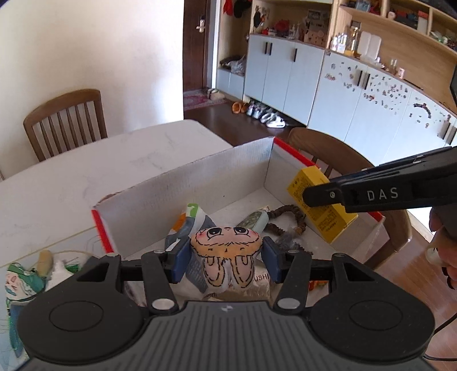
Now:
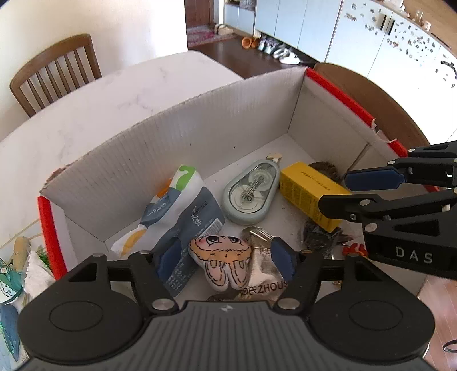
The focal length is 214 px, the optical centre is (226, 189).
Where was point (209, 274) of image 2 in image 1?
[205, 272]
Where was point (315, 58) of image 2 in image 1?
[299, 121]
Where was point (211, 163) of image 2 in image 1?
[207, 206]
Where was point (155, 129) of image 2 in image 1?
[175, 178]
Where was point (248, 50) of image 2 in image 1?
[238, 115]
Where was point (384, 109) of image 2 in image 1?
[349, 161]
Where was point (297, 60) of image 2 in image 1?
[283, 123]
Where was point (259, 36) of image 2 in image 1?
[248, 101]
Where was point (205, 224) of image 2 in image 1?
hidden
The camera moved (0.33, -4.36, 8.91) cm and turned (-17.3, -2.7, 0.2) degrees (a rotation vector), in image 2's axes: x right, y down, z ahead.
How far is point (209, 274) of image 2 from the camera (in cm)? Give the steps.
In image 1: (205, 272)
Lens distortion: small
Corrected for the turn = (205, 272) rotated by (17.3, 2.7, -0.2) degrees = (216, 203)
Disparity in y = 203 - 274 = -71 px
Pixels from centre = 203 - 189 = 14 px
Depth = (focal length × move down - pixels from centre × move ahead) / disparity = (214 × (-4.36) - 14 × 8.91) / (-71) = (-933.04 - 124.74) / (-71) = -1057.78 / (-71) = 14.9 cm
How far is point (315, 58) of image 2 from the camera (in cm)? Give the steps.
In image 1: (299, 121)
Lens distortion: too large to triangulate
Depth by eye ≈ 157.7 cm
